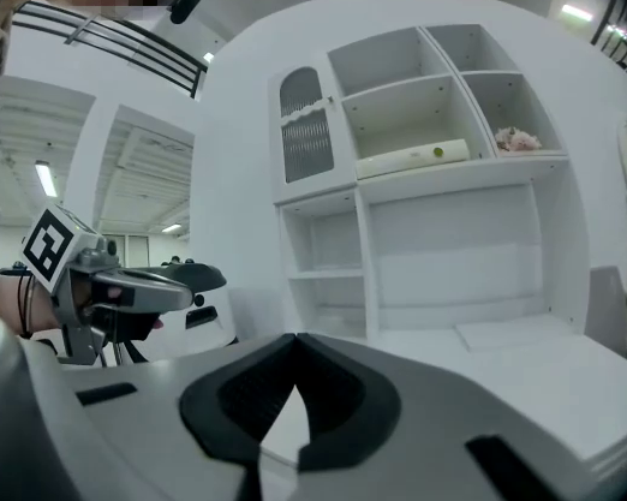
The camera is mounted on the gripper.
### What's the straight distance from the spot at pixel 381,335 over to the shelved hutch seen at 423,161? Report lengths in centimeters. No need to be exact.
about 58 cm

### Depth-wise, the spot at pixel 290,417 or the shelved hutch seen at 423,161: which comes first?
the spot at pixel 290,417

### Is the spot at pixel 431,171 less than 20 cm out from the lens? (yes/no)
no

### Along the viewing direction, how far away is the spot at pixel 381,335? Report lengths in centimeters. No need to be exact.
about 61 cm

